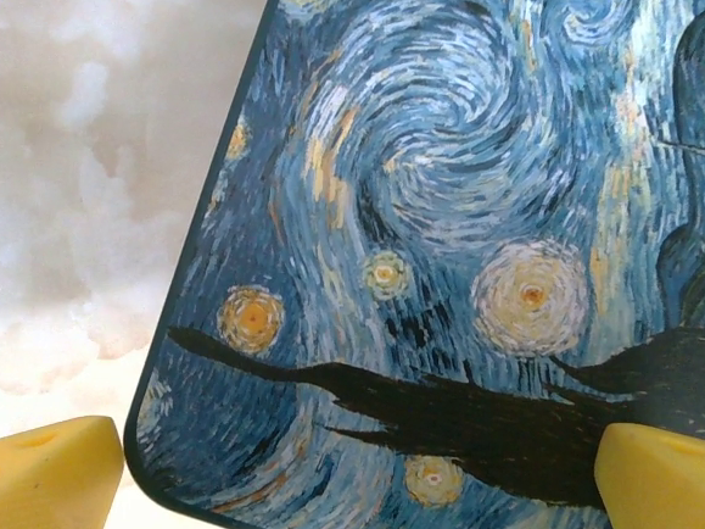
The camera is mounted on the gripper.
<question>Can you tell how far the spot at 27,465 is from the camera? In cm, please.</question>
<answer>It's roughly 7.1 cm from the lens.</answer>
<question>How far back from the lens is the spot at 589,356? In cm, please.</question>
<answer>Somewhere near 9.1 cm.</answer>
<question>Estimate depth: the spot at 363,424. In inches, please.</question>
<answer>Its depth is about 3.6 in.</answer>
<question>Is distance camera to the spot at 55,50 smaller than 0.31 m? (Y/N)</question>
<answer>Y</answer>
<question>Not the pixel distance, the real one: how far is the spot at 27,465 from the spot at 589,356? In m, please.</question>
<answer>That's roughly 0.097 m.</answer>
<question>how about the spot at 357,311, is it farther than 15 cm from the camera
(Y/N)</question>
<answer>N</answer>
